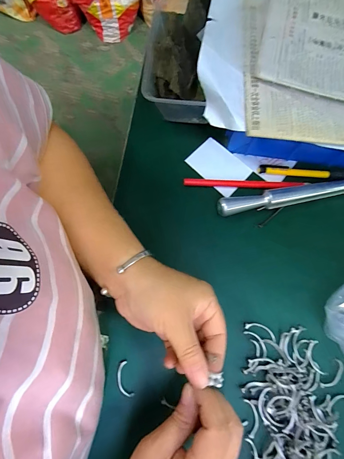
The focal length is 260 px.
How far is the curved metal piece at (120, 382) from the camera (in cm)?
27.7
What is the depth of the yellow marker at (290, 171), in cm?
34.1
